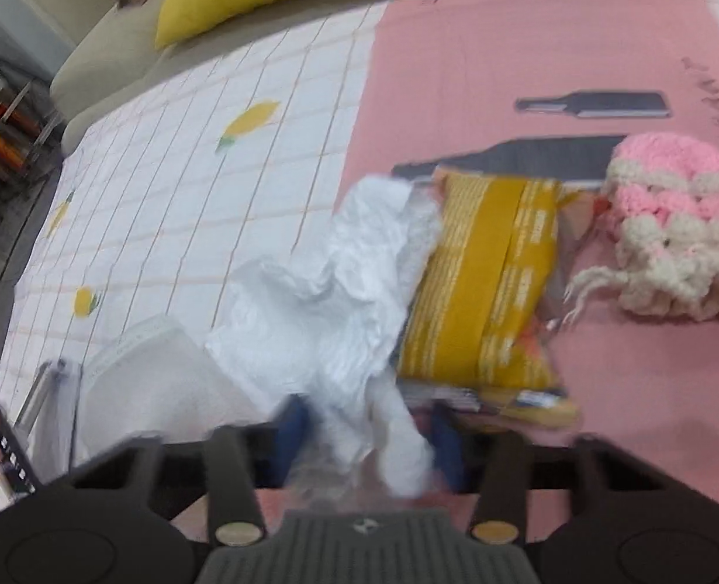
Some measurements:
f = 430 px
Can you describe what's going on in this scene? A black gripper is reaching over crumpled white material on a patterned cloth that is partly pink and partly a white grid with lemons. A mustard-yellow packet and a pink and cream crocheted item lie nearby. Part of a sofa with a yellow cushion is visible in the background.
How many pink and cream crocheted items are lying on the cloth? Just one
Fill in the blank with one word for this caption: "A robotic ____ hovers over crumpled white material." Gripper
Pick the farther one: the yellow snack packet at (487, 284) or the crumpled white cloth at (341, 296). yellow snack packet
